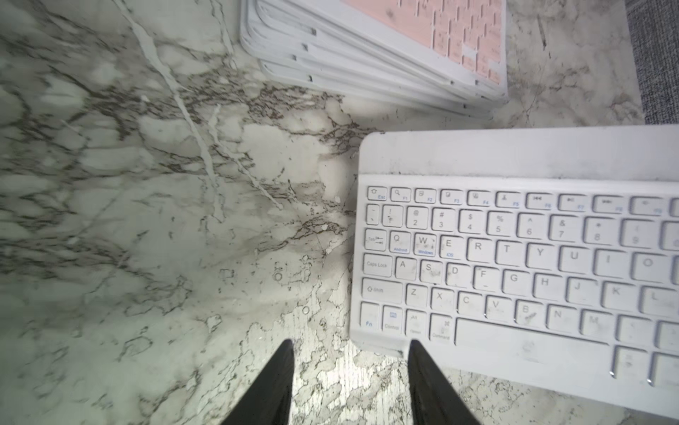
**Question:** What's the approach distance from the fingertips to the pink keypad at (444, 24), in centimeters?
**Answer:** approx. 18.2 centimeters

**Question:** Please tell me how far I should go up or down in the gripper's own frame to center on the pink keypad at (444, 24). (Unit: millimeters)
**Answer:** up 132 millimeters

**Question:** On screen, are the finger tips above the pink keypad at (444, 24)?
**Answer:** no

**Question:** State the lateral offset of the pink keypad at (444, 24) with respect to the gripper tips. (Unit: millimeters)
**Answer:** right 81 millimeters

